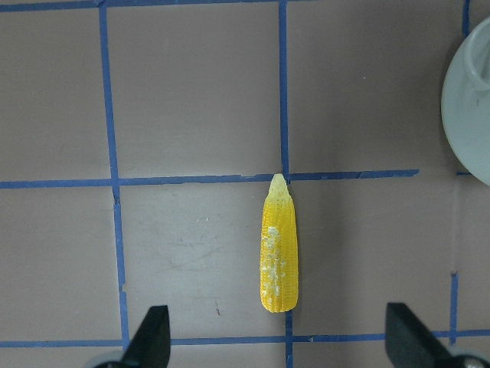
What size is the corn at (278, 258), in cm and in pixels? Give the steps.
Physical size ≈ 18.6 cm
Endpoints: (276, 174), (280, 311)
Size in pixels = √((280 - 276)² + (311 - 174)²) = 137 px
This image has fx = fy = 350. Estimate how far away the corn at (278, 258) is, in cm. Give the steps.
Depth = focal length · physical size / size in pixels = 350 · 18.6 / 137 = 47.5 cm
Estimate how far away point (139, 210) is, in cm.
49.7
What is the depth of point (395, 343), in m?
0.14
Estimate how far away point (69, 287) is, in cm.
51.0
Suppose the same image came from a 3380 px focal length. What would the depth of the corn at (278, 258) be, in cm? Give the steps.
Depth = focal length · physical size / size in pixels = 3380 · 18.6 / 137 = 458.9 cm
